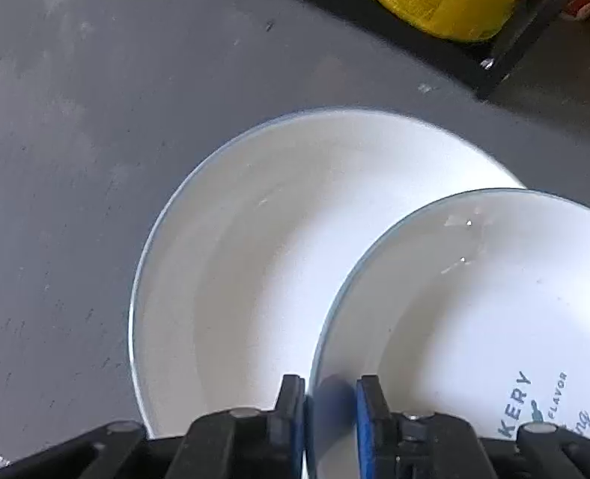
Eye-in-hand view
1. camera-to-point (435, 66) minus camera-to-point (219, 332)?
~95 millimetres
2. Compute the depth of point (210, 51) in camera coordinates.
~291 millimetres
3. Say whether point (307, 326) sits closer to the lens than point (522, 266) does.
nope
4. What's the straight distance from point (293, 44) over to point (58, 10)?
~139 millimetres
5. Now find how far point (307, 326) is from point (435, 66).
~180 millimetres
6. Please report the distance between the lens and point (293, 44).
~304 millimetres
